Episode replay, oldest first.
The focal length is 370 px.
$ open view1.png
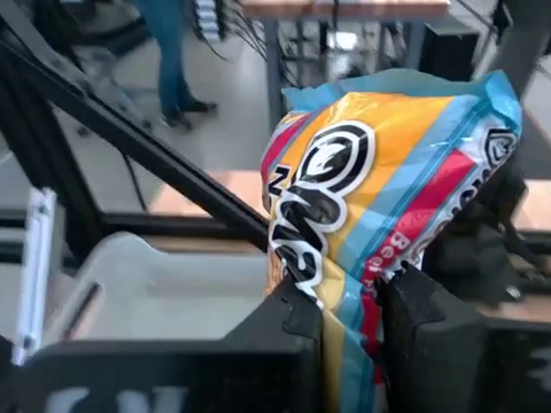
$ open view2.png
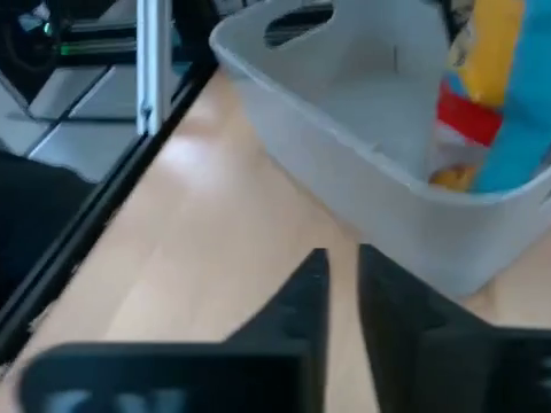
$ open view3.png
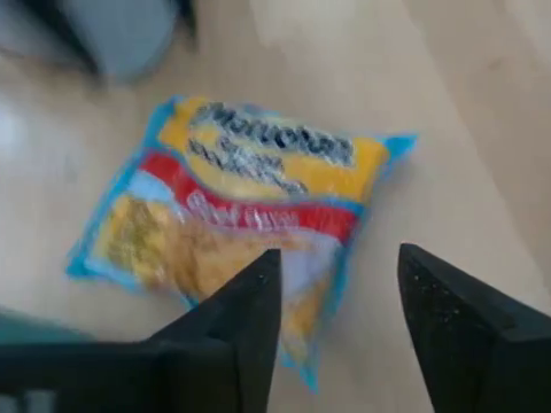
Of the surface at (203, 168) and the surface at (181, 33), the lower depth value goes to the surface at (203, 168).
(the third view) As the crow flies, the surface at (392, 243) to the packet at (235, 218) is 0.077 m.
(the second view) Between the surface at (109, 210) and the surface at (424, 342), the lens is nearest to the surface at (424, 342).
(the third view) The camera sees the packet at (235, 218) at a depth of 0.180 m.
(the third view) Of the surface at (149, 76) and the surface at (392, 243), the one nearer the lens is the surface at (392, 243).
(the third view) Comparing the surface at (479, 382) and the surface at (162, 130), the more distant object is the surface at (162, 130).
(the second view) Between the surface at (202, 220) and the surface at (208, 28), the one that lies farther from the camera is the surface at (208, 28).
